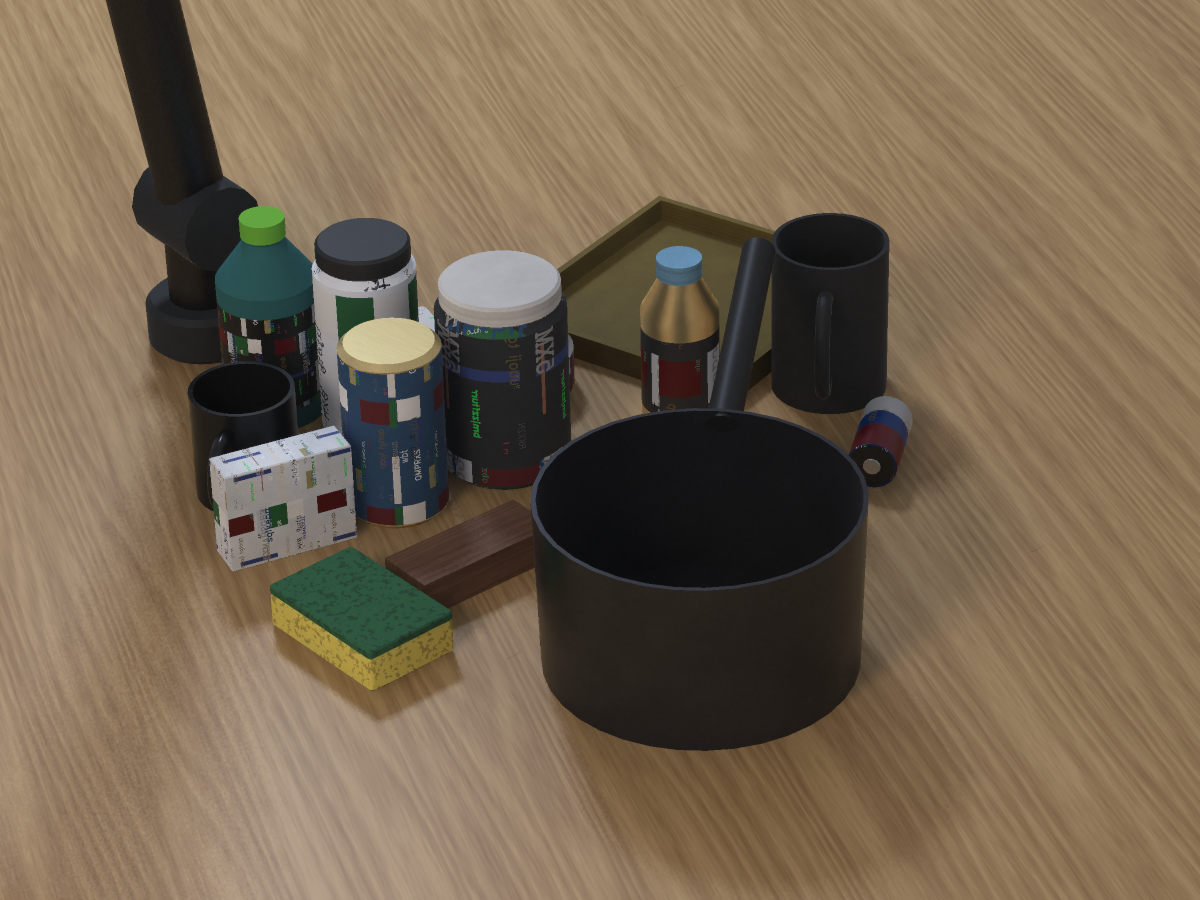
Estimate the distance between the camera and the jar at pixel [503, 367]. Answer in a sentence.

The distance from the camera to the jar at pixel [503, 367] comes out to 8.1 ft.

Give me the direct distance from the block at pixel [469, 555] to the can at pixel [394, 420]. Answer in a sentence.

A string stretched from the block at pixel [469, 555] to the can at pixel [394, 420] would measure 0.3 ft.

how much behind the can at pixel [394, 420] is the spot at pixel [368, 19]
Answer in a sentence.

Along the viewing axis, the spot at pixel [368, 19] lies beyond the can at pixel [394, 420] by 2.2 ft.

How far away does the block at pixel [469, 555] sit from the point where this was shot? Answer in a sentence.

The block at pixel [469, 555] has a depth from the camera of 8.0 ft.

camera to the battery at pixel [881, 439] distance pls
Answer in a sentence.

The z-distance from the camera to the battery at pixel [881, 439] is 8.3 ft.

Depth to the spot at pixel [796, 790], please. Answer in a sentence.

The z-distance from the camera to the spot at pixel [796, 790] is 7.4 ft.

